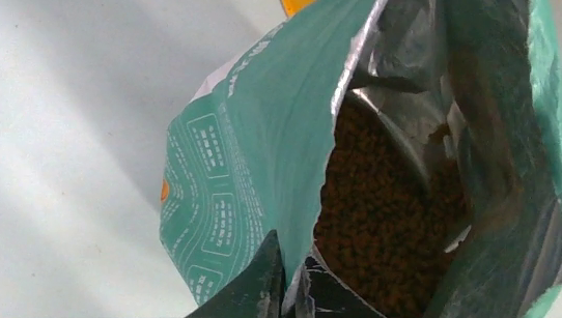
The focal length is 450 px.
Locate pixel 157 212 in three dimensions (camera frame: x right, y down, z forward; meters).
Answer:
(-0.124, 0.055, 0.449)

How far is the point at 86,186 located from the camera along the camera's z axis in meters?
0.45

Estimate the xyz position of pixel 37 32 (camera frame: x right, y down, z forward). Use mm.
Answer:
(-254, -131, 480)

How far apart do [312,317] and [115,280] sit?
0.41 meters

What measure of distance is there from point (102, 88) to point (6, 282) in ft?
0.71

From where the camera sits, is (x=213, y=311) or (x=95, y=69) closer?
(x=213, y=311)

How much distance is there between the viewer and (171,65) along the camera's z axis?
47.0cm

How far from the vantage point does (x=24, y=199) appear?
454 millimetres

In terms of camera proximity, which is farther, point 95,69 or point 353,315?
point 95,69

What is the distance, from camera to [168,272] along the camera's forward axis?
0.44 m

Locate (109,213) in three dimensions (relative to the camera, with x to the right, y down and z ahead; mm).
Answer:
(-172, 56, 450)

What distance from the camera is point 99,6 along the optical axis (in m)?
0.48

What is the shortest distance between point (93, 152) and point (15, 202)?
9.4 centimetres

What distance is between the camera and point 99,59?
0.47m

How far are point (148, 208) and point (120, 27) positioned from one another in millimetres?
192

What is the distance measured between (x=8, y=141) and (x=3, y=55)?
3.60 inches

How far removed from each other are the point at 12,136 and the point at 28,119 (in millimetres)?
23

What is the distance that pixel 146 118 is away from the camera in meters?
0.46

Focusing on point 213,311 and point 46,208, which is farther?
point 46,208

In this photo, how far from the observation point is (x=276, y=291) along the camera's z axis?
9.3 cm

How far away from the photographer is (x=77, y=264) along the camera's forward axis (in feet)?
1.45
